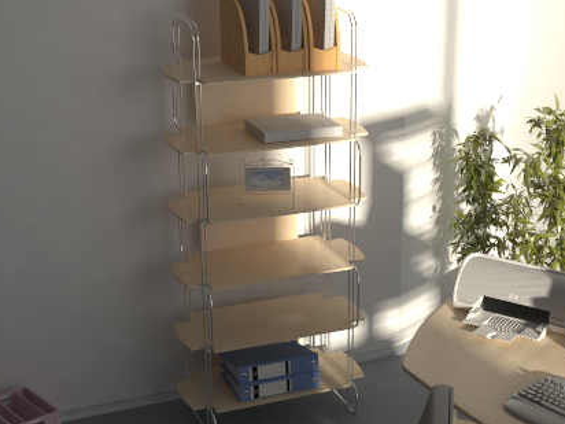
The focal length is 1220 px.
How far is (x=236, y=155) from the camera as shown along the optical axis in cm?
470

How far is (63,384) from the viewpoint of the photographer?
4.75 meters

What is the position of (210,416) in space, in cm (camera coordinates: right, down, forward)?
(-28, 80, 478)

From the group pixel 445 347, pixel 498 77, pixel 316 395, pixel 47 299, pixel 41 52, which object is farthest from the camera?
pixel 498 77

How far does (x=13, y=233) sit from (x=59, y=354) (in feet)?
1.72

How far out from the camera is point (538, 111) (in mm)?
5058

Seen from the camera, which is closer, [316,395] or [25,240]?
[25,240]

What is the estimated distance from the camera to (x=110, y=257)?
4648 mm

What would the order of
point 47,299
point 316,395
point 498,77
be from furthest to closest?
point 498,77, point 316,395, point 47,299

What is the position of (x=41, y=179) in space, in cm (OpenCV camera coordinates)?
(-85, -11, 446)

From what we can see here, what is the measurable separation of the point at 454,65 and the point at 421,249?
2.62ft

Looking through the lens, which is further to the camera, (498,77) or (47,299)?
(498,77)

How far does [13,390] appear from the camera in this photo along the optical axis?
4.68 metres

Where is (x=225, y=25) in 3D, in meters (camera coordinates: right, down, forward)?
(-0.19, -0.65, 4.32)

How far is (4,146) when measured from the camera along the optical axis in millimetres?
4374

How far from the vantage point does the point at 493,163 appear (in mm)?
5164

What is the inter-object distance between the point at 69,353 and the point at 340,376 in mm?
1042

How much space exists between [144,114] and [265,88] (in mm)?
452

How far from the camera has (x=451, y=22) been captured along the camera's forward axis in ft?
16.4

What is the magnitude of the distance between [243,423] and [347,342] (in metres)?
0.67

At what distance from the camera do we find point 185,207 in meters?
4.44

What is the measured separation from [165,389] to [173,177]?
2.90ft

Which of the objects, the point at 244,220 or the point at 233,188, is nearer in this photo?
the point at 244,220
